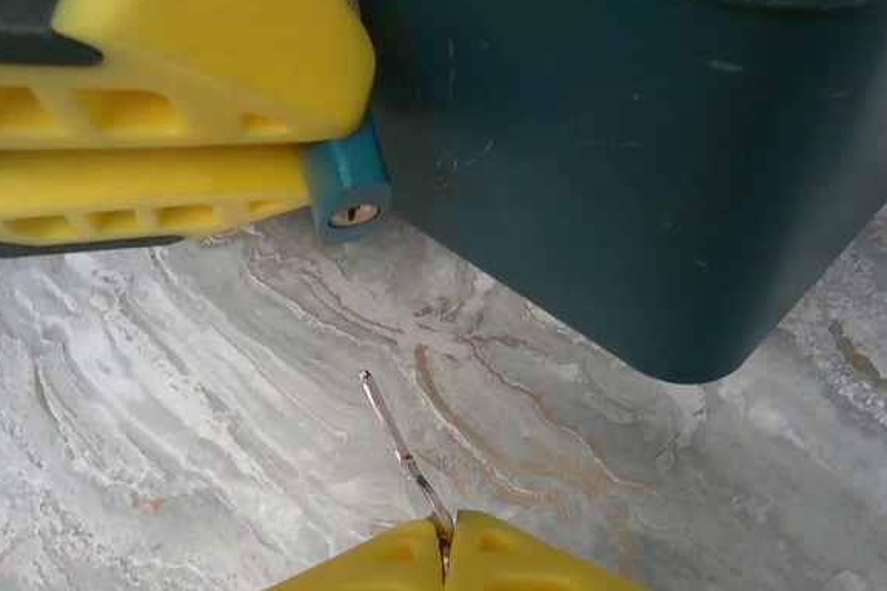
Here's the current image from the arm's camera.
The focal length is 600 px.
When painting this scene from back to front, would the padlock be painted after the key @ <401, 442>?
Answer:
Yes.
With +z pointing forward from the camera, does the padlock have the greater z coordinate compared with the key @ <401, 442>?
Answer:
No.
